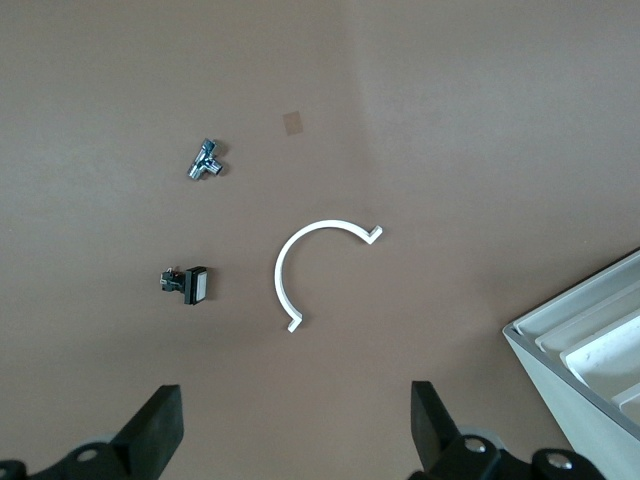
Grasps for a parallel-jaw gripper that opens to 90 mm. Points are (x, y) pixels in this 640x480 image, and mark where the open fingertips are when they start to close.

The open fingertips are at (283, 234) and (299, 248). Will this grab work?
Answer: Yes

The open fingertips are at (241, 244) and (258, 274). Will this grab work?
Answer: No

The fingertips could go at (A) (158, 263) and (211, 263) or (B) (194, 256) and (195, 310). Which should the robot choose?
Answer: B

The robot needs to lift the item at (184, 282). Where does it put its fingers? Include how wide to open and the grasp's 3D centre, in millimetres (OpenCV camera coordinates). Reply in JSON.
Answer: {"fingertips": [[185, 260], [185, 306]], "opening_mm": 68, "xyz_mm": [-200, 57, 562]}

